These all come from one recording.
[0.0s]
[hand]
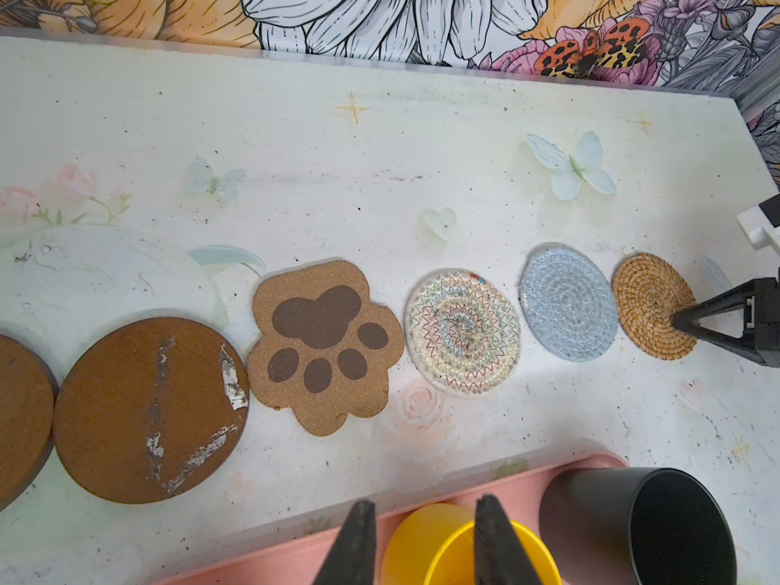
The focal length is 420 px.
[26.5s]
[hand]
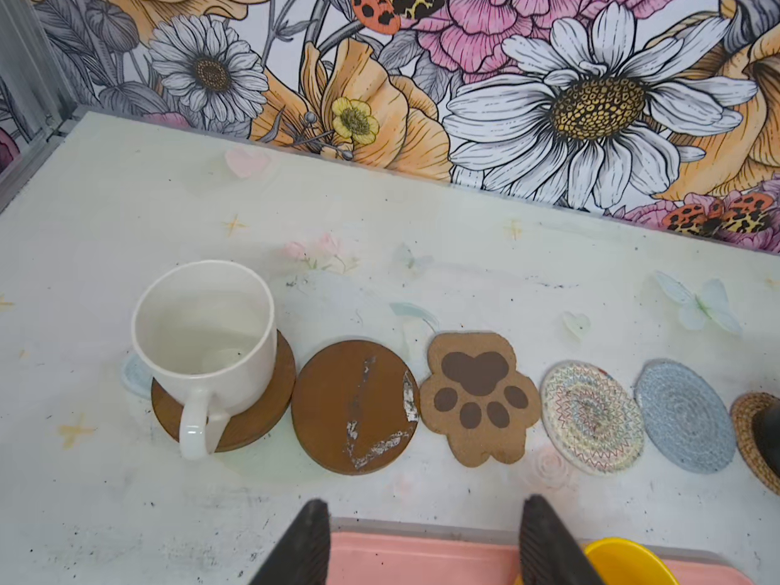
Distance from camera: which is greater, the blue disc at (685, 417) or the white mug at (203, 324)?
blue disc
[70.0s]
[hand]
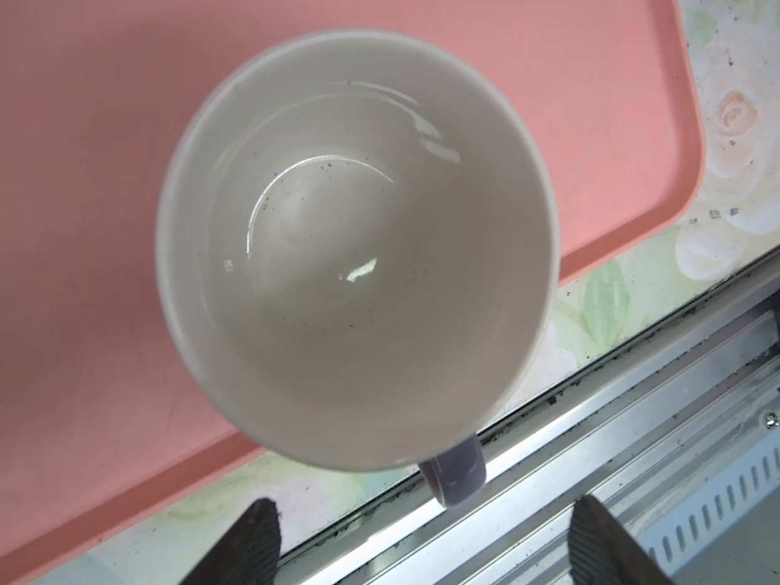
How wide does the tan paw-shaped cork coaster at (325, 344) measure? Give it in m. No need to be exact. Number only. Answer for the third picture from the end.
0.11
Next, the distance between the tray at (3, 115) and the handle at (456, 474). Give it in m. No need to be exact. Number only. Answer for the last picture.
0.17
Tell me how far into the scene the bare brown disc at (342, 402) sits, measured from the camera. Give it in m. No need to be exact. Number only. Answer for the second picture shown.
0.36
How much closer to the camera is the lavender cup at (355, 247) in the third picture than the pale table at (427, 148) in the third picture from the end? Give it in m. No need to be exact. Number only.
0.26
